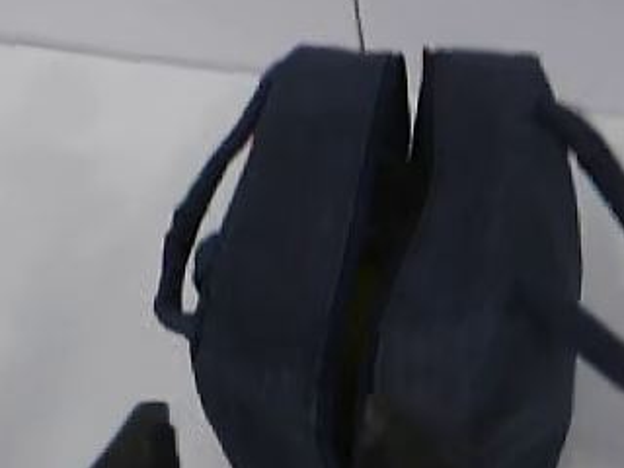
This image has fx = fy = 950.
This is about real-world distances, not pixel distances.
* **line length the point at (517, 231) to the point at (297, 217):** 7.8 cm.
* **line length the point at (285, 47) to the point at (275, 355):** 45.8 cm.
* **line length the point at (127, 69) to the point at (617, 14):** 41.4 cm.
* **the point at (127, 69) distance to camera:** 83.0 cm.
